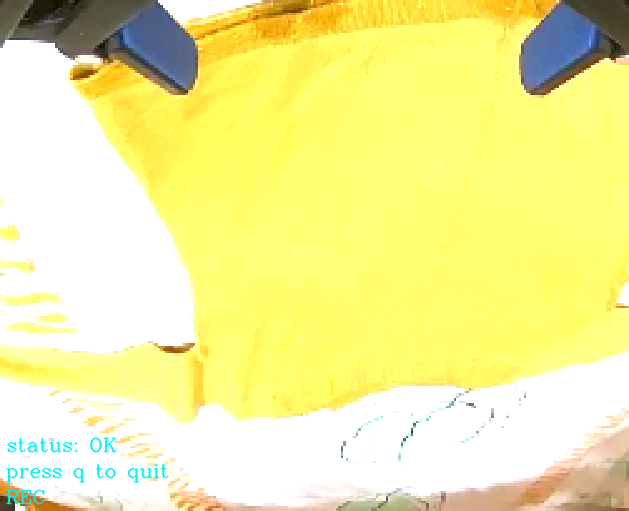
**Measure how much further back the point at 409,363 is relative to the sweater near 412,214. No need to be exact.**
7 inches

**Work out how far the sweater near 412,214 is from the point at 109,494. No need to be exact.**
37 inches

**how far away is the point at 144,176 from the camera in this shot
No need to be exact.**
10 inches

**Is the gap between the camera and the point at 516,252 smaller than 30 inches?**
Yes

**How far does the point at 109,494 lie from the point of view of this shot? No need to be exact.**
36 inches

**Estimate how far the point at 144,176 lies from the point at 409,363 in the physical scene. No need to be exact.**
14 inches

